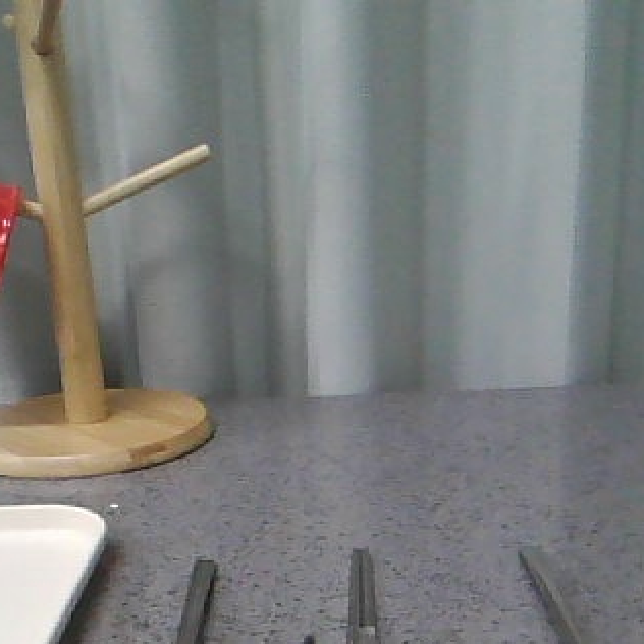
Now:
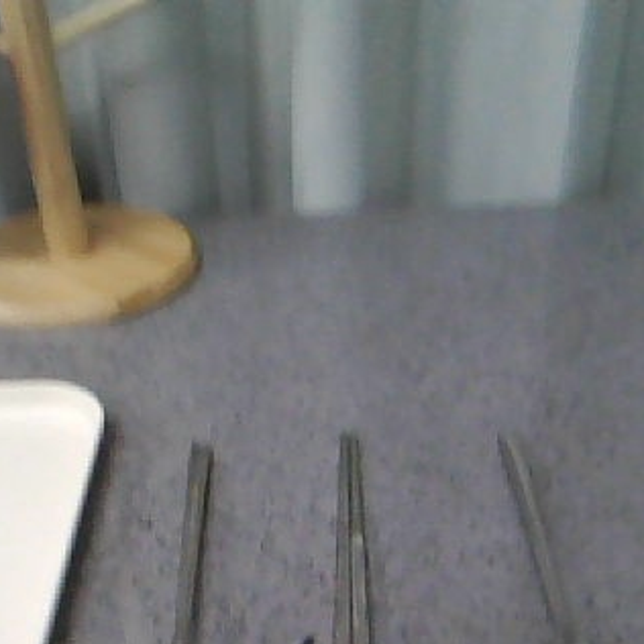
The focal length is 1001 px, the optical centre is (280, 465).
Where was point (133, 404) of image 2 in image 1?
[138, 532]
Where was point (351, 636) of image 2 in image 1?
out of view
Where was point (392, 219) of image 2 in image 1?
[403, 401]
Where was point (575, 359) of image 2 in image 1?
[595, 495]
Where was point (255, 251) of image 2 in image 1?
[269, 423]
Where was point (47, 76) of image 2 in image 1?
[76, 248]
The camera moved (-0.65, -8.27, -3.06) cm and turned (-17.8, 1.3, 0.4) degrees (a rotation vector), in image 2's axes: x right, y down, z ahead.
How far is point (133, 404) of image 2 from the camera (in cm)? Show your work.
Same point in image 1: (138, 532)
Lens distortion: small
Without the rotation = (138, 532) rotated by (17.8, -1.3, -0.4) degrees = (110, 217)
Disparity in y = 217 - 404 = -187 px
Pixels from centre = 217 - 465 = -248 px
Depth = (focal length * move down - pixels from centre * move ahead) / disparity = (1001 * (-8.27) - (-248) * (-3.06)) / (-187) = (-8278.27 - 758.88) / (-187) = -9037.15 / (-187) = 48.3 cm
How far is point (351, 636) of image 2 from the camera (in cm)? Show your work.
Same point in image 1: out of view, so can't triangulate
Depth: about 35.6 cm
